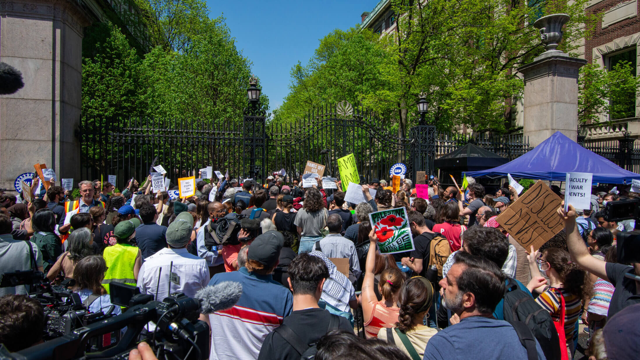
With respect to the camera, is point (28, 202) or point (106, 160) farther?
point (106, 160)

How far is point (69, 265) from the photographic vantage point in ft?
14.6

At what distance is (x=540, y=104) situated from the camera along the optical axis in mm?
14388

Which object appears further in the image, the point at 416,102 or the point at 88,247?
the point at 416,102

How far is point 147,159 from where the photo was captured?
1158cm

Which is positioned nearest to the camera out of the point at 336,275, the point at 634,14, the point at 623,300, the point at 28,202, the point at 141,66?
the point at 623,300

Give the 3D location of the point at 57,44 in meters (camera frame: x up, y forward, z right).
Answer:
(3.69, 10.93, -7.15)

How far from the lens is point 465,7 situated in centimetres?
2023

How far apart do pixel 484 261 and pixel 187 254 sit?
9.36ft

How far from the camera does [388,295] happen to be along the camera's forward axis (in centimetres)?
328

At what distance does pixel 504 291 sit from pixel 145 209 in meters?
4.84

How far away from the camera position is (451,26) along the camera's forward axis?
20.5 m

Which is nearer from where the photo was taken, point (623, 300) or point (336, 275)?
point (623, 300)

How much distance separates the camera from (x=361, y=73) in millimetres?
28727

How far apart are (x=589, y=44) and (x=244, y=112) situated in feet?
75.8

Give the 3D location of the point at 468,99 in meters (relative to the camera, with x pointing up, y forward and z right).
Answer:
(4.26, 20.62, 7.84)

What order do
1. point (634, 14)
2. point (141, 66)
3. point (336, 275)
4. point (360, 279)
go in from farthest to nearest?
point (141, 66), point (634, 14), point (360, 279), point (336, 275)

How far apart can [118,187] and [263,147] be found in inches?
695

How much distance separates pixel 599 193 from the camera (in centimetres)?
1144

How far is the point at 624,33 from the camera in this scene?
21.9 metres

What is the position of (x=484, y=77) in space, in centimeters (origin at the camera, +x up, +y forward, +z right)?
(548, 2093, 882)

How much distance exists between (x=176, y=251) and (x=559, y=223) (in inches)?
153

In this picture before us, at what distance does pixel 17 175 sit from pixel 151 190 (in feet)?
11.6
